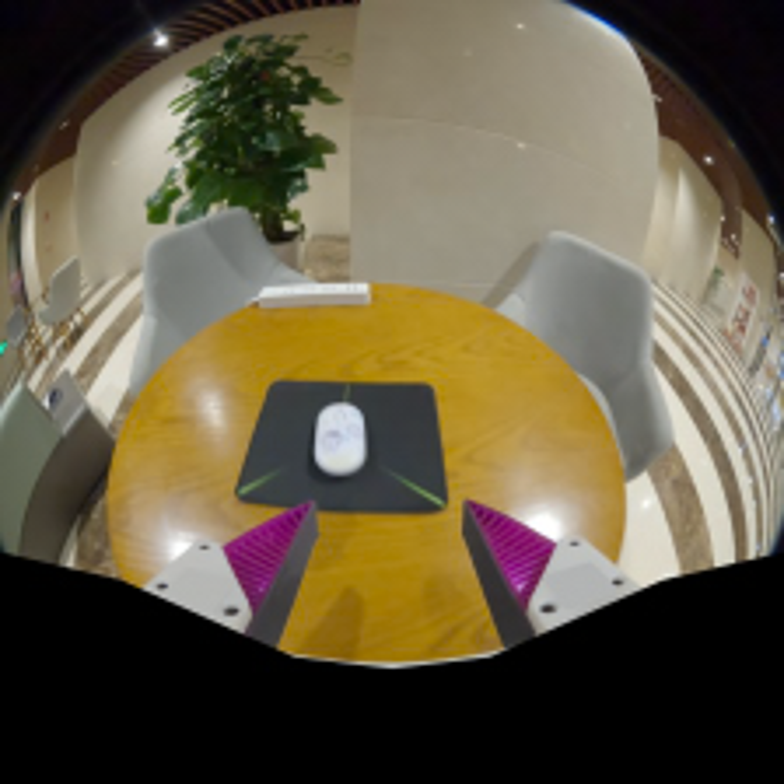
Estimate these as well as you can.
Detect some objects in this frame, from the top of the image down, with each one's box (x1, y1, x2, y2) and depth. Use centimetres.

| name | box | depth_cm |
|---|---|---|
| gray chair | [130, 206, 308, 396] | 94.3 |
| gray chair | [497, 231, 676, 480] | 93.8 |
| white power strip | [256, 284, 371, 308] | 59.6 |
| black mouse pad | [234, 382, 448, 511] | 35.3 |
| white computer mouse | [315, 402, 368, 476] | 34.4 |

